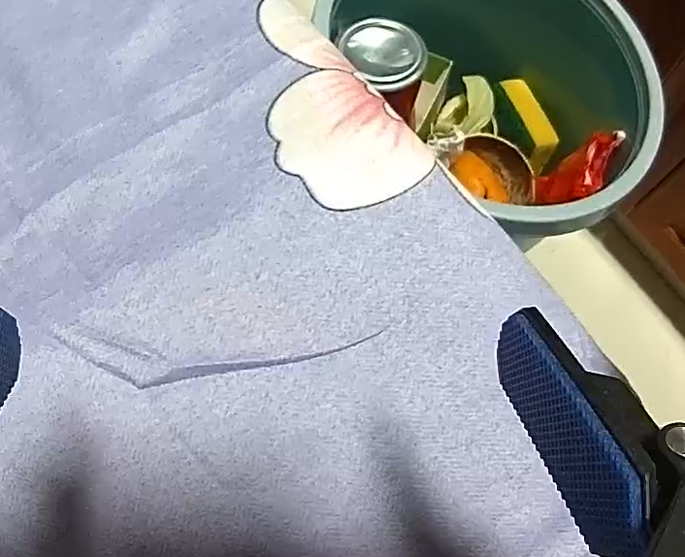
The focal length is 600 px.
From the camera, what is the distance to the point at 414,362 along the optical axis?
0.690ft

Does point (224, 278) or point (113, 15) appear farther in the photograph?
point (113, 15)

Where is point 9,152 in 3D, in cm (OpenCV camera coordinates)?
(-13.9, -4.8, 21.8)

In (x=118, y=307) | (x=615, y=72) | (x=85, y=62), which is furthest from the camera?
(x=615, y=72)

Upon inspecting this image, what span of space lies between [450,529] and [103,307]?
14.5 cm

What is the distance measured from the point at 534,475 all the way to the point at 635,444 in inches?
5.28

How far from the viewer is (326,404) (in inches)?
7.98

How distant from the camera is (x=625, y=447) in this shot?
0.08 m

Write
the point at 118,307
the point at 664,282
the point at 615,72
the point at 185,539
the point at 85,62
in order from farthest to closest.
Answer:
the point at 664,282 → the point at 615,72 → the point at 85,62 → the point at 118,307 → the point at 185,539

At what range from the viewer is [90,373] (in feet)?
0.64

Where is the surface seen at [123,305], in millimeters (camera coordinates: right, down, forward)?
(-77, 11, 204)

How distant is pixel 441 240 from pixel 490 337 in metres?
0.04

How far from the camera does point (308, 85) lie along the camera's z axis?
24.1cm

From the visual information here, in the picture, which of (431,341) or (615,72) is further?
(615,72)

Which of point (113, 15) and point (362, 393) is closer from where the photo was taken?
point (362, 393)

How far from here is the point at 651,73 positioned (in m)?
0.34

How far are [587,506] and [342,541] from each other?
12.3 cm

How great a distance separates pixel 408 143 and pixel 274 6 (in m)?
0.09

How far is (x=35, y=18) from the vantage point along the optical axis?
0.793 feet

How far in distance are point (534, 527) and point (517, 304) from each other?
84mm

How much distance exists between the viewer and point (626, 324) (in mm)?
750

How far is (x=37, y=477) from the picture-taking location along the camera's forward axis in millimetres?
181

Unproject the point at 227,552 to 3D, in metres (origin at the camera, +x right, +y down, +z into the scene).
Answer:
(-0.034, 0.093, 0.183)
